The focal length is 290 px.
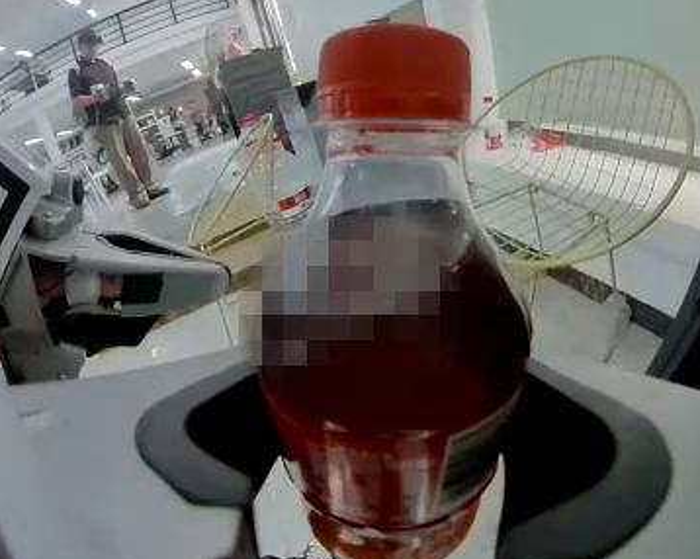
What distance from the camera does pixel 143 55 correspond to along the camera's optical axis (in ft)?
12.23

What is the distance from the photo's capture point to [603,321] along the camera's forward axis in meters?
0.73

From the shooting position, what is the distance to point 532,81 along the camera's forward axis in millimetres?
692

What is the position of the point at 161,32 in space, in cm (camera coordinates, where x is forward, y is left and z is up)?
(360.2, 347.0, 392.7)

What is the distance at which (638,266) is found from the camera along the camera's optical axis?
575 mm

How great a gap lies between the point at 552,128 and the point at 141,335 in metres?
1.17

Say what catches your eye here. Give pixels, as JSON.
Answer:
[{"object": "soda bottle", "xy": [397, 339]}]

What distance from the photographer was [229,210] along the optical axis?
183.5cm

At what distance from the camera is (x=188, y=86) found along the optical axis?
408.5 cm

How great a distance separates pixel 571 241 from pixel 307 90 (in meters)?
0.90

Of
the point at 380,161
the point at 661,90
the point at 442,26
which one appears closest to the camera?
the point at 380,161

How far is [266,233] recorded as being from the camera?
173.1 cm

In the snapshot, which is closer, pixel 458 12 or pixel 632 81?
pixel 632 81

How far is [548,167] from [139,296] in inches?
40.45

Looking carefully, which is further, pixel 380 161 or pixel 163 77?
pixel 163 77

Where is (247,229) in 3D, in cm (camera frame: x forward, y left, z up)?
(171.9, 60.8, 27.6)

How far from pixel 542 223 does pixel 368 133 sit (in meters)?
1.00

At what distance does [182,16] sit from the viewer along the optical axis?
358.2 cm
